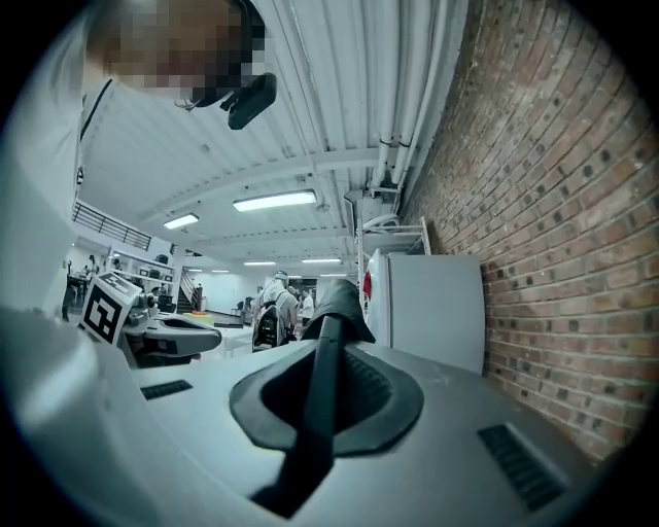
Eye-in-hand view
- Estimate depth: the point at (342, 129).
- 1.30 m, roughly.
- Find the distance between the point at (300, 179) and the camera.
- Estimated at 2.01 m.
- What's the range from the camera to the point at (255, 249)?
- About 3.97 m from the camera.
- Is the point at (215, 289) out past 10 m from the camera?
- No.
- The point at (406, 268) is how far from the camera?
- It's roughly 0.66 m from the lens.
